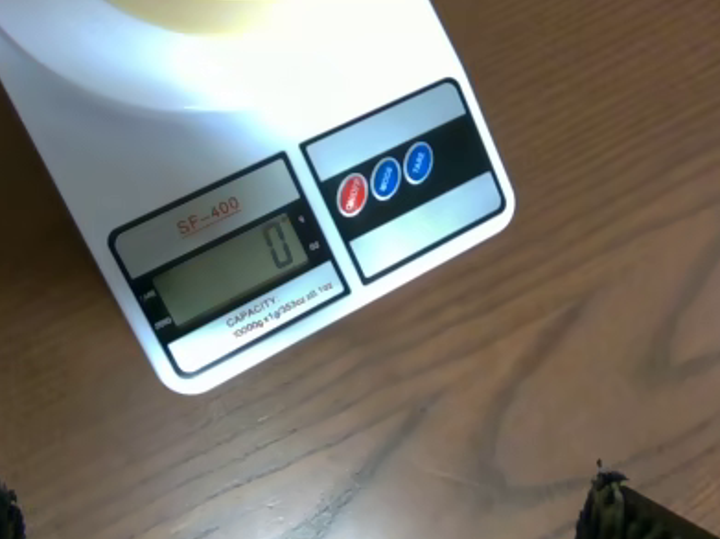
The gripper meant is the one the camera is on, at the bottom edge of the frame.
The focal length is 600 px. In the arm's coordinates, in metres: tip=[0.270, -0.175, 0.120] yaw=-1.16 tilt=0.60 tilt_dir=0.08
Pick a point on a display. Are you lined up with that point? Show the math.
Display: at (205, 284)
Spot straight below the gripper: (226, 434)
Gap right in the image ≈ -0.011 m
Gap up in the image ≈ 0.053 m
Image right, in the arm's axes = (cos(yaw), sin(yaw)) = (cos(-1.16), sin(-1.16)) = (0.399, -0.917)
Image up, in the arm's axes = (-sin(yaw), cos(yaw)) = (0.917, 0.399)
Move = gap right * image right + gap up * image up = -0.011 * (0.399, -0.917) + 0.053 * (0.917, 0.399) = (0.044, 0.031) m
Target = tip + move = (0.270, -0.175) + (0.044, 0.031) = (0.314, -0.144) m
Distance to move = sqrt(0.044^2 + 0.031^2) = 0.054 m
Lined up (within 0.02 m)? 0.054 >= 0.02, so no
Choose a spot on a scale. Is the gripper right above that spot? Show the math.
Scale: at (267, 149)
Spot straight below the gripper: (226, 434)
Gap right in the image ≈ 0.010 m
Gap up in the image ≈ 0.099 m
Image right, in the arm's axes = (cos(yaw), sin(yaw)) = (cos(-1.16), sin(-1.16)) = (0.399, -0.917)
Image up, in the arm's axes = (-sin(yaw), cos(yaw)) = (0.917, 0.399)
Move = gap right * image right + gap up * image up = 0.010 * (0.399, -0.917) + 0.099 * (0.917, 0.399) = (0.095, 0.030) m
Target = tip + move = (0.270, -0.175) + (0.095, 0.030) = (0.365, -0.145) m
Distance to move = sqrt(0.095^2 + 0.030^2) = 0.100 m
Lined up (within 0.02 m)? 0.100 >= 0.02, so no
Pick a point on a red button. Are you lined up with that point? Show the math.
Red button: at (352, 188)
Spot straight below the gripper: (226, 434)
Gap right in the image ≈ 0.041 m
Gap up in the image ≈ 0.089 m
Image right, in the arm's axes = (cos(yaw), sin(yaw)) = (cos(-1.16), sin(-1.16)) = (0.399, -0.917)
Image up, in the arm's axes = (-sin(yaw), cos(yaw)) = (0.917, 0.399)
Move = gap right * image right + gap up * image up = 0.041 * (0.399, -0.917) + 0.089 * (0.917, 0.399) = (0.098, -0.002) m
Target = tip + move = (0.270, -0.175) + (0.098, -0.002) = (0.368, -0.177) m
Distance to move = sqrt(0.098^2 + (-0.002)^2) = 0.098 m
Lined up (within 0.02 m)? 0.098 >= 0.02, so no
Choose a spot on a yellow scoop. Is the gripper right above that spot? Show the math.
Yellow scoop: at (188, 8)
Spot straight below the gripper: (226, 434)
Gap right in the image ≈ -0.020 m
Gap up in the image ≈ 0.117 m
Image right, in the arm's axes = (cos(yaw), sin(yaw)) = (cos(-1.16), sin(-1.16)) = (0.399, -0.917)
Image up, in the arm's axes = (-sin(yaw), cos(yaw)) = (0.917, 0.399)
Move = gap right * image right + gap up * image up = -0.020 * (0.399, -0.917) + 0.117 * (0.917, 0.399) = (0.099, 0.065) m
Target = tip + move = (0.270, -0.175) + (0.099, 0.065) = (0.369, -0.110) m
Distance to move = sqrt(0.099^2 + 0.065^2) = 0.118 m
Lined up (within 0.02 m)? 0.118 >= 0.02, so no
